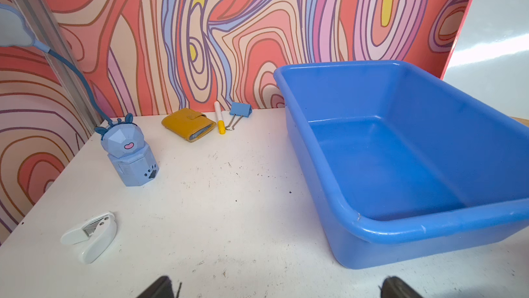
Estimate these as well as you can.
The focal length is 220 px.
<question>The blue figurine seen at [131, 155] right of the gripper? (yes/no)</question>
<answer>no</answer>
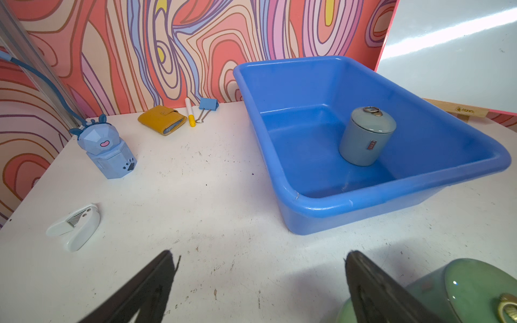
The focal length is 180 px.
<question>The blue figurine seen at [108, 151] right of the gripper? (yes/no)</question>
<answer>no</answer>
